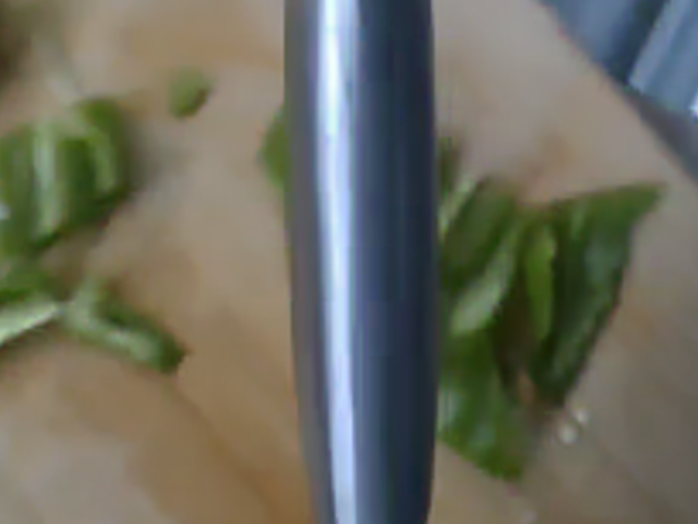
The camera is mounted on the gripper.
Measure the surface at x=480, y=484 to the surface at x=679, y=152, straight line.
0.093 metres.
Which is closer to where the photo was taken from, the surface at x=388, y=419 or the surface at x=542, y=63?
The surface at x=388, y=419.
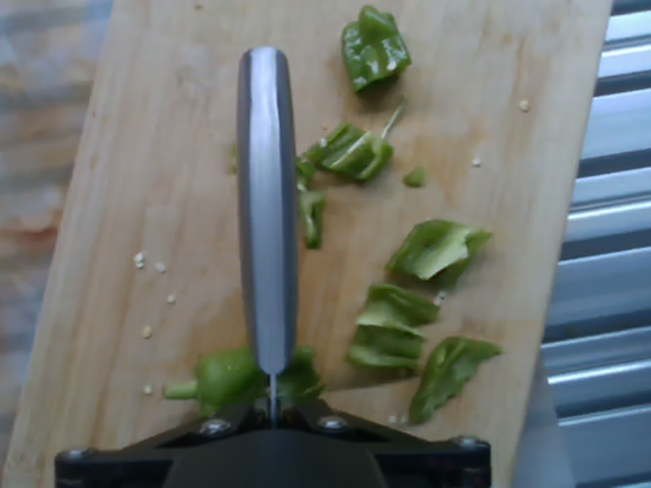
Measure the surface at x=467, y=54 to the surface at x=484, y=297, straight line.
0.108 metres.
Which is closer to where the photo was taken from, the surface at x=608, y=236 or the surface at x=349, y=94?
The surface at x=349, y=94.
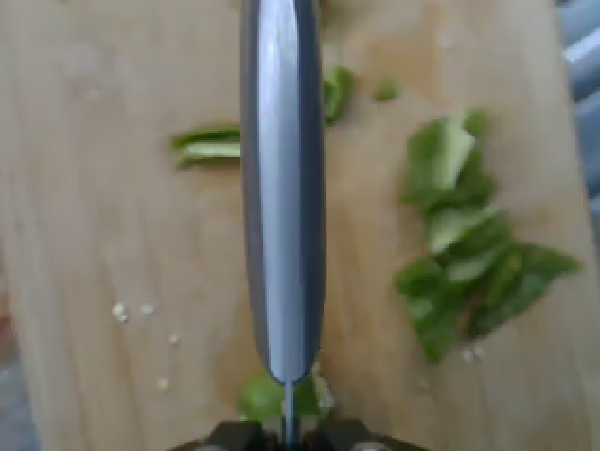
Measure the surface at x=493, y=226 to the surface at x=438, y=179, straight line.
0.031 metres.
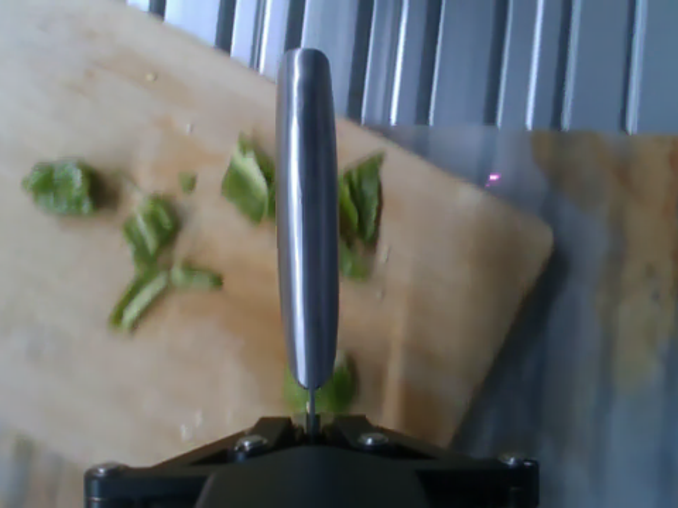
Measure the surface at x=454, y=419 to the surface at x=243, y=209, straight line.
0.161 metres.
